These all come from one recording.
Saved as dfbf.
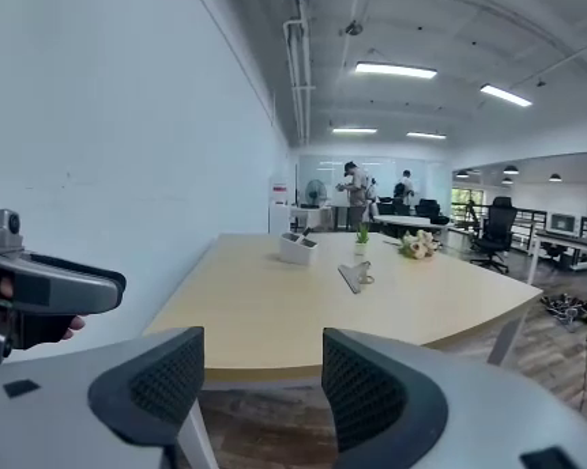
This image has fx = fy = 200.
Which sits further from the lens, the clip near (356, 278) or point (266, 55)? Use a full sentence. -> Depth comparison of point (266, 55) and the clip near (356, 278): the farther is point (266, 55).
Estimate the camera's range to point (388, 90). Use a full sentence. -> From the lens, point (388, 90) is about 14 feet away.
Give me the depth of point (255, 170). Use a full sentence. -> The range from the camera to point (255, 170) is 7 feet.
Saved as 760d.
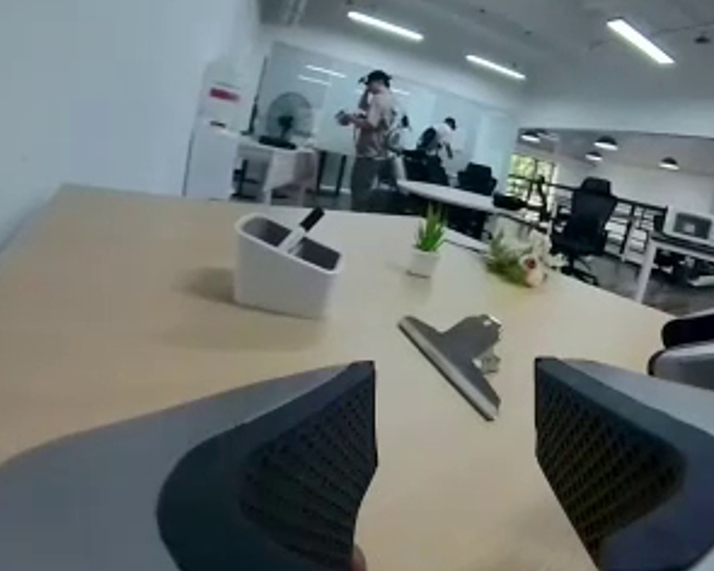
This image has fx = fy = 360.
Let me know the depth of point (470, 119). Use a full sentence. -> The camera sees point (470, 119) at a depth of 16 feet.
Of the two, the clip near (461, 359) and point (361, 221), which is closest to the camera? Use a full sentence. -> Of point (361, 221) and the clip near (461, 359), the one nearer the lens is the clip near (461, 359).
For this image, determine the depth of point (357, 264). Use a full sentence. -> Point (357, 264) lies at roughly 2 feet from the camera.
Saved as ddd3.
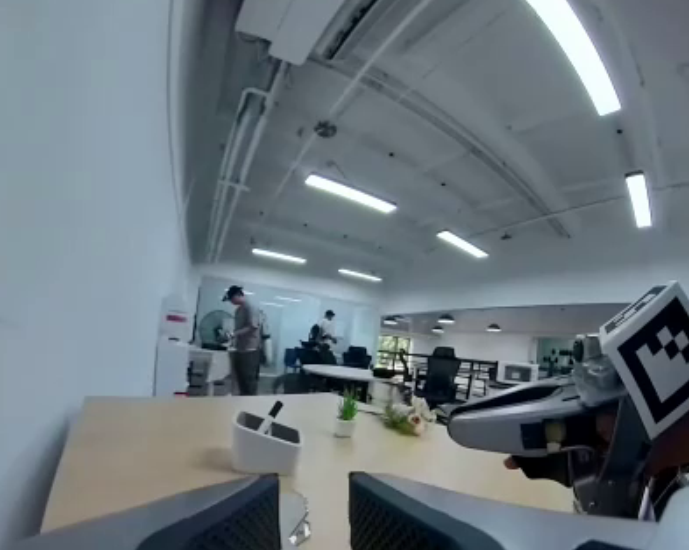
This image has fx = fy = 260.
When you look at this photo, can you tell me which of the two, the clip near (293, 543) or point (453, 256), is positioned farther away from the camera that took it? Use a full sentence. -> Out of the clip near (293, 543) and point (453, 256), the one further from the camera is point (453, 256).
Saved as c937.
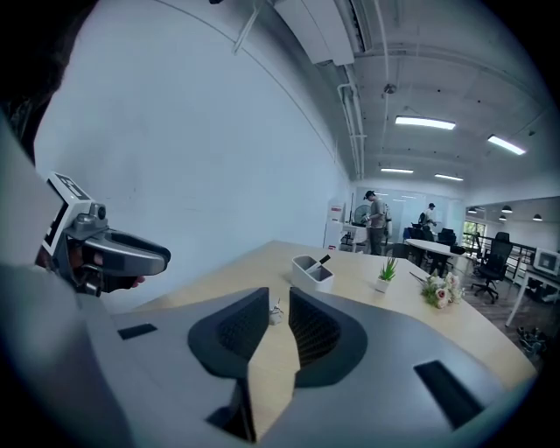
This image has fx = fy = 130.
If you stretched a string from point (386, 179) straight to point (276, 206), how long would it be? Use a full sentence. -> As the crow flies, point (386, 179) to point (276, 206) is 17 feet.
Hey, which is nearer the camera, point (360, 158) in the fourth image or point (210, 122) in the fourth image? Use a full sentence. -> Of point (360, 158) in the fourth image and point (210, 122) in the fourth image, the camera is closer to point (210, 122) in the fourth image.
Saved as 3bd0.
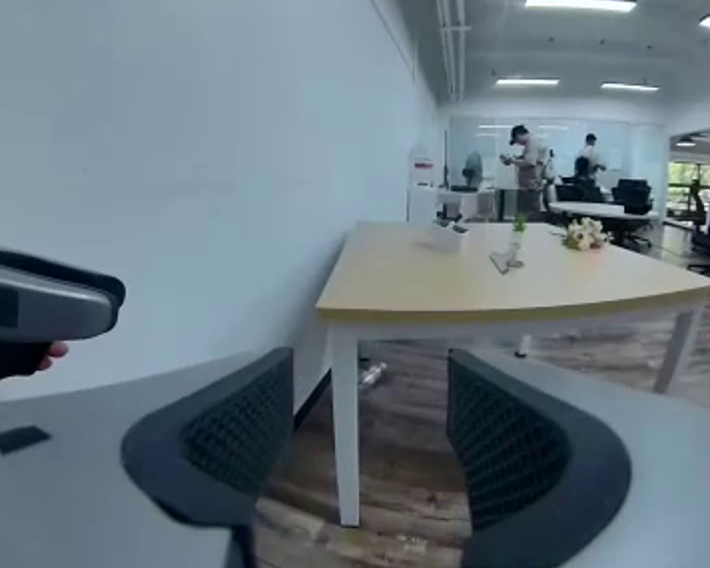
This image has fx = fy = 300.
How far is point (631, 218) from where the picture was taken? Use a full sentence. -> Point (631, 218) appears at a camera distance of 6 feet.
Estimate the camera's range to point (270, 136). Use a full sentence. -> The camera's distance to point (270, 136) comes out to 3 feet.
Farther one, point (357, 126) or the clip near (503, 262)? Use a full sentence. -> Measured from the camera, the farther of point (357, 126) and the clip near (503, 262) is point (357, 126).
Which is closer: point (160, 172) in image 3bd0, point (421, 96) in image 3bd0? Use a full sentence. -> Depth-wise, of point (160, 172) in image 3bd0 and point (421, 96) in image 3bd0, the nearer is point (160, 172) in image 3bd0.
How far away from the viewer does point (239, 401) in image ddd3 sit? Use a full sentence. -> The distance between the lens and point (239, 401) in image ddd3 is 3 feet.
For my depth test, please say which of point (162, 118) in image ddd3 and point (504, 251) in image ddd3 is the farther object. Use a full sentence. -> Checking point (162, 118) in image ddd3 against point (504, 251) in image ddd3, the farther from the camera turns out to be point (504, 251) in image ddd3.
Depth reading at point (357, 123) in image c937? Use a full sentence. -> Measured from the camera, point (357, 123) in image c937 is 7 feet away.
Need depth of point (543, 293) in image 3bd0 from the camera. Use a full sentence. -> As far as I can tell, point (543, 293) in image 3bd0 is 2 feet from the camera.
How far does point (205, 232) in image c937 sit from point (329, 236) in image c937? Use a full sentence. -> Between point (329, 236) in image c937 and point (205, 232) in image c937, the distance is 8 feet.
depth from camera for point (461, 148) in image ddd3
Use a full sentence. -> Point (461, 148) in image ddd3 is at a depth of 11 feet.
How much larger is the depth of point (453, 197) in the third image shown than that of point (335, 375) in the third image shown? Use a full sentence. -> The depth gap between point (335, 375) in the third image shown and the farther point (453, 197) in the third image shown is 7 feet.
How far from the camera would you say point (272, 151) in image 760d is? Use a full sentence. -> Point (272, 151) in image 760d appears at a camera distance of 10 feet.
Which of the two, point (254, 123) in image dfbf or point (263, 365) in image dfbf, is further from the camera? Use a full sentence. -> Ranking point (254, 123) in image dfbf and point (263, 365) in image dfbf by depth, the farther comes out as point (254, 123) in image dfbf.
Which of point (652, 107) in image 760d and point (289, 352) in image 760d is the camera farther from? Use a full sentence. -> From the camera's viewpoint, the farther of point (652, 107) in image 760d and point (289, 352) in image 760d is point (652, 107) in image 760d.
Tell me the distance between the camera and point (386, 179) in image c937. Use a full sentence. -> The depth at point (386, 179) in image c937 is 13 feet.
